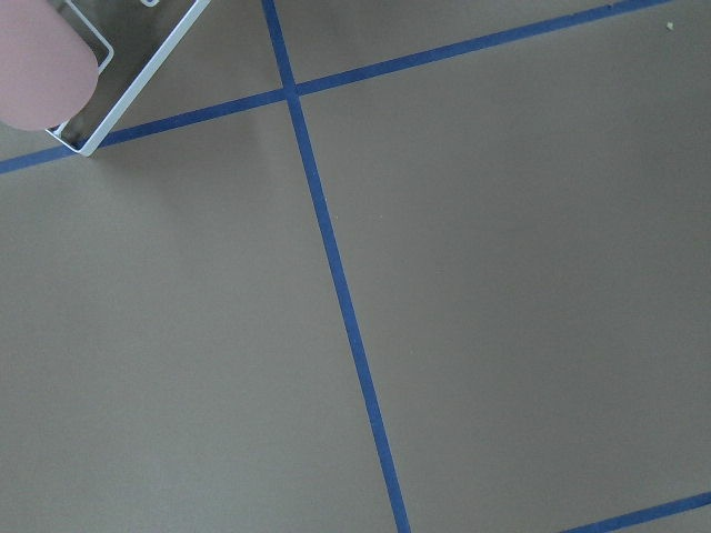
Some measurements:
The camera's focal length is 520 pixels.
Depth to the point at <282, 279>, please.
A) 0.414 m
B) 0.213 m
A
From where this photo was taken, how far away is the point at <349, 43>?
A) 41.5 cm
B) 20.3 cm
A
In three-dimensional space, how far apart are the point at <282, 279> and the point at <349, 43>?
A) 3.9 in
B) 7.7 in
B
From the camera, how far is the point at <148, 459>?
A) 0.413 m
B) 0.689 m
A
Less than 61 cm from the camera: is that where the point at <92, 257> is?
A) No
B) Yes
B
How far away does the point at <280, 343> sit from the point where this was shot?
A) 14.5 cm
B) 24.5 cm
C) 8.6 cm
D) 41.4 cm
D
